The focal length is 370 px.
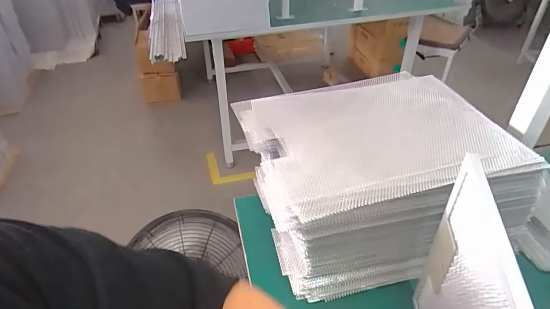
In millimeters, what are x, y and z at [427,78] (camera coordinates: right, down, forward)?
(264, -132, 662)

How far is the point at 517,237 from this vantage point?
56.7 cm

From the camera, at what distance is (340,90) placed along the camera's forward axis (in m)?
0.646

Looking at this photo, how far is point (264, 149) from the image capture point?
0.565m

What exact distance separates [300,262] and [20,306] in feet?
1.150

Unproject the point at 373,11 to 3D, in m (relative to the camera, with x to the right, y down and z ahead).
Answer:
(0.403, -0.590, 1.556)

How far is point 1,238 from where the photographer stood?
21.8 cm

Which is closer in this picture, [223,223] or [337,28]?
[223,223]

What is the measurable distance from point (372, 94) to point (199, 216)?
681 mm

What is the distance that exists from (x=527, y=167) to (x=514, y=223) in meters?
0.112

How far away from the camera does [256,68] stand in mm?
2725

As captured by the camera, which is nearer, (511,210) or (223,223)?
(511,210)

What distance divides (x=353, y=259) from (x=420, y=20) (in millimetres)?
1488

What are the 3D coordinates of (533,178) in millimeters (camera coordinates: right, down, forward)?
(330, 31, 498)

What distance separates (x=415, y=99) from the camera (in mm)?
604

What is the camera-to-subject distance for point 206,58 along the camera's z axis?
215.7 centimetres

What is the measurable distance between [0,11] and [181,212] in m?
2.147

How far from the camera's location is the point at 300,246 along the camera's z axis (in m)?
0.476

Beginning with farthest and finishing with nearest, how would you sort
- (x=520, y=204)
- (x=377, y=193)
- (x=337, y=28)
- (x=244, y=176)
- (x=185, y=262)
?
(x=337, y=28), (x=244, y=176), (x=520, y=204), (x=377, y=193), (x=185, y=262)

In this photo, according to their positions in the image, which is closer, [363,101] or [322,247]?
[322,247]

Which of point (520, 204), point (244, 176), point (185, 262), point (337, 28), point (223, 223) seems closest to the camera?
point (185, 262)

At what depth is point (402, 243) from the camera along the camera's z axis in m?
0.508

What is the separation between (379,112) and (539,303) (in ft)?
1.135
